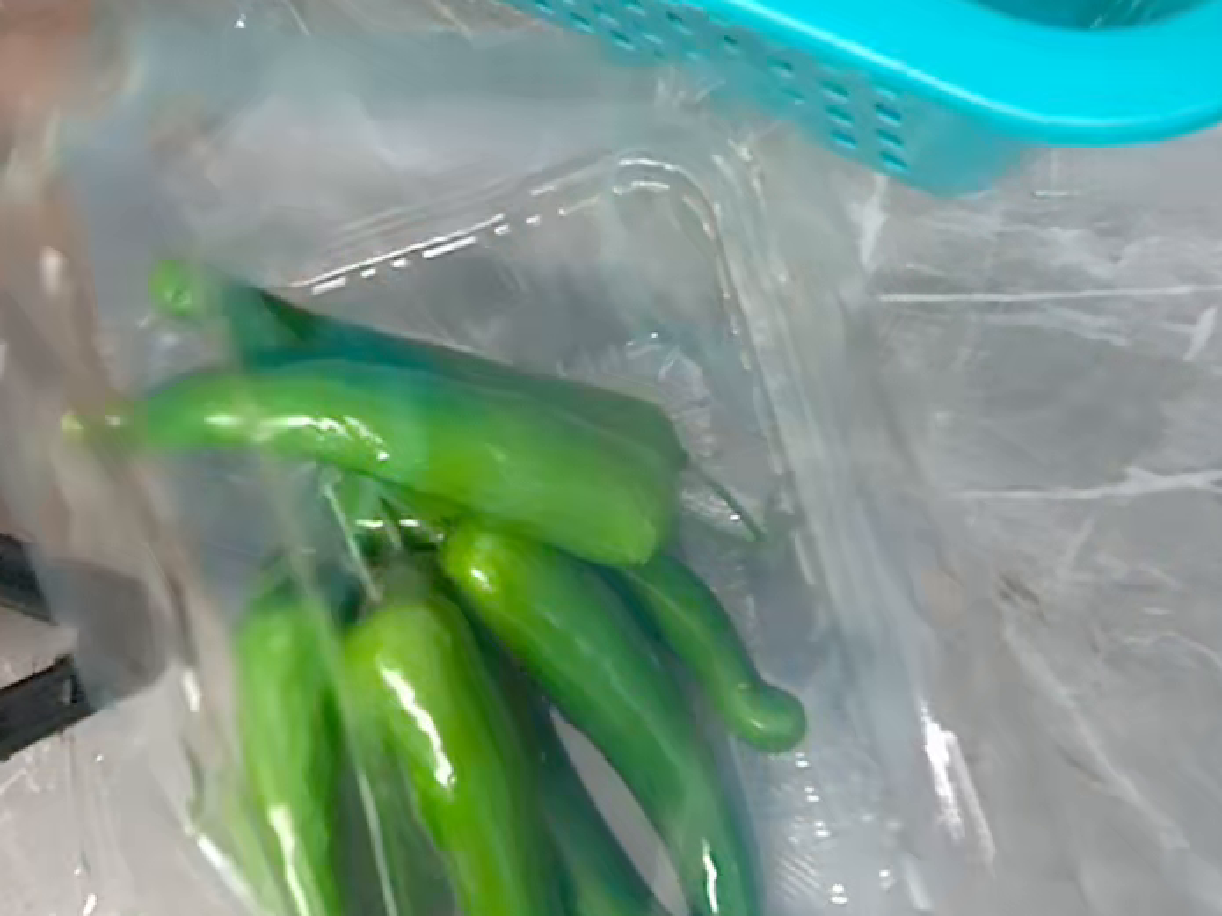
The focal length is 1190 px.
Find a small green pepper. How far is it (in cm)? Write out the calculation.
Position in the image: (533, 595)
Endpoints: (486, 521), (758, 901)
Span in pixels = √((758 - 486)² + (901 - 521)²) = 467 px
Actual span ≈ 8.0 cm
Distance = focal length · actual span / span in pixels = 1190 · 8.0 / 467 = 20.4 cm
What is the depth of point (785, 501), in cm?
24.1
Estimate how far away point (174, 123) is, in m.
0.30
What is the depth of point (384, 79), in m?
0.29
